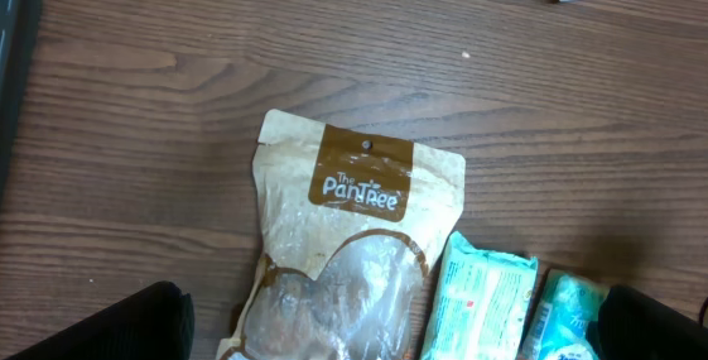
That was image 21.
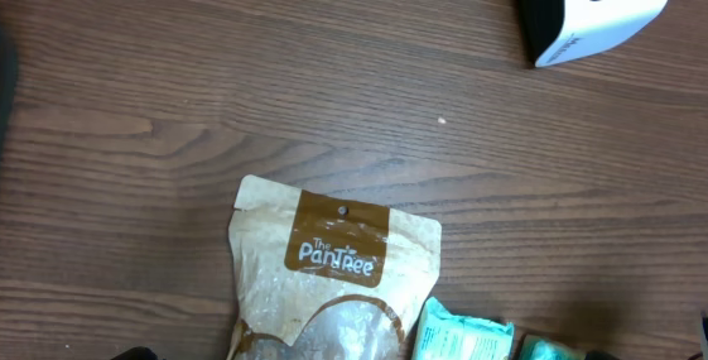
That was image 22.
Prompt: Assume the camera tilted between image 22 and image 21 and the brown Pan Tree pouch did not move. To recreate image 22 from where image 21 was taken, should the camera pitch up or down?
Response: up

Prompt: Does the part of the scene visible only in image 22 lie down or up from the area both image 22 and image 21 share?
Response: up

